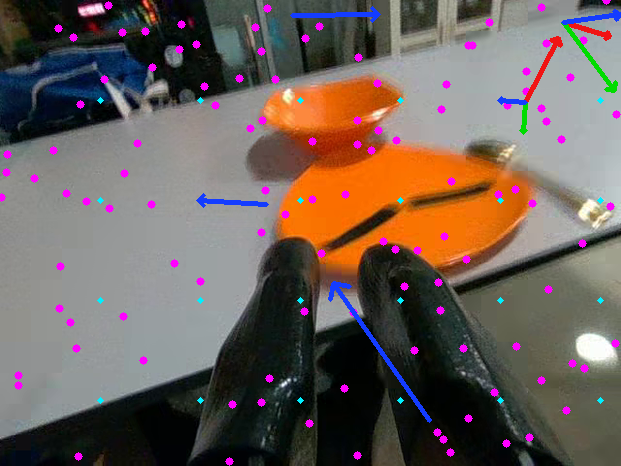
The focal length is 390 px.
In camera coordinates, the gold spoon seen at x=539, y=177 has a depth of thirty-eight centimetres.
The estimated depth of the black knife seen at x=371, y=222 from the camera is thirty-five centimetres.
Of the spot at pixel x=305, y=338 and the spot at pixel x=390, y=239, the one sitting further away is the spot at pixel x=390, y=239.
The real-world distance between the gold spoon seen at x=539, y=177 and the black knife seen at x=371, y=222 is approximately eighteen centimetres.
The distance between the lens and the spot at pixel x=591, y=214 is thirty-two centimetres.
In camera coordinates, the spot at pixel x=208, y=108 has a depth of eighty-three centimetres.
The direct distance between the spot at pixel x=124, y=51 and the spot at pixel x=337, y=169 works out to sixty-nine centimetres.
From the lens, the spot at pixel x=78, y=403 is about twenty-four centimetres away.
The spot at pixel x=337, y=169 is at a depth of forty-four centimetres.
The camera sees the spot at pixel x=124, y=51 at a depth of eighty-six centimetres.
